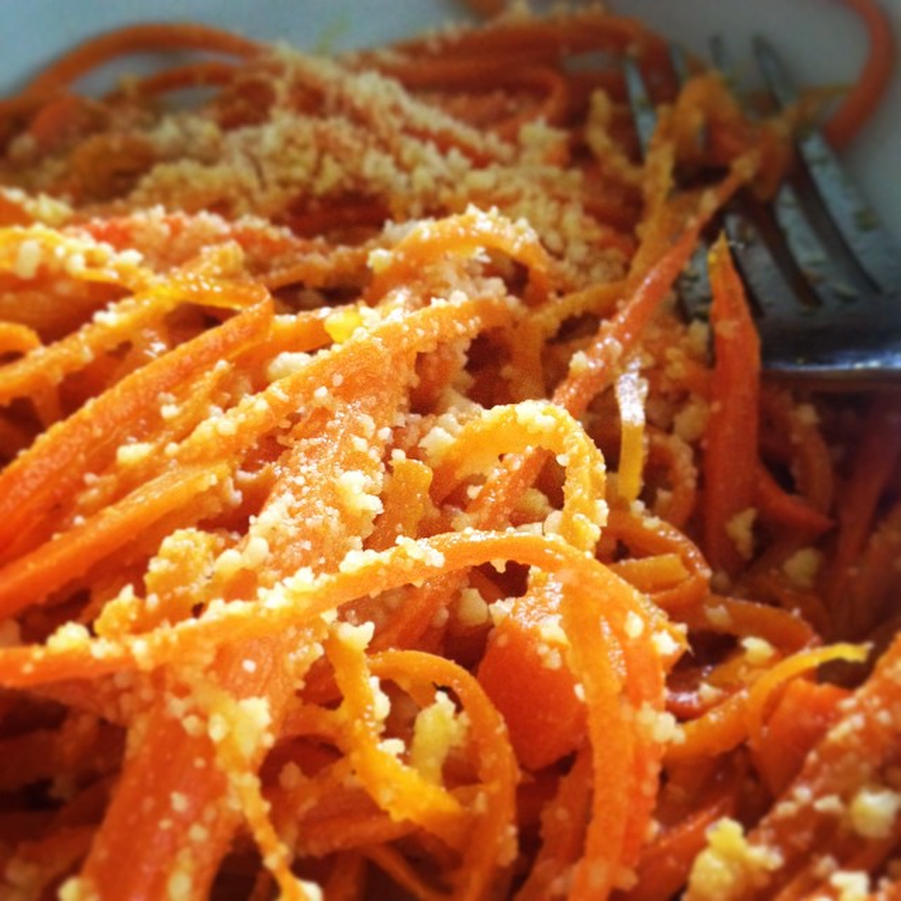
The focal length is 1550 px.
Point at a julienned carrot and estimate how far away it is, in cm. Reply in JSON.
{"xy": [232, 663], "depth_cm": 16.4}
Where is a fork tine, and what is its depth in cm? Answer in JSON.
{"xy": [796, 238], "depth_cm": 23.1}
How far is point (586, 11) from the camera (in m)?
0.277
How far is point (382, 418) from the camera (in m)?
0.188
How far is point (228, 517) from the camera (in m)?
0.183
